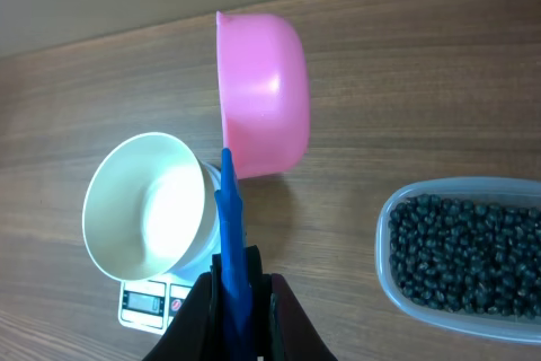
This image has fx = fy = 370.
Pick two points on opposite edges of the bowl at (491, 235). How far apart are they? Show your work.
Physical size ~ 12.3 cm
Endpoints: (491, 177), (491, 337)
Size in the image = 337 - 177 = 160 px
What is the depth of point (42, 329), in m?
0.543
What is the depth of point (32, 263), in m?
0.593
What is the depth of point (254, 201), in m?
0.461
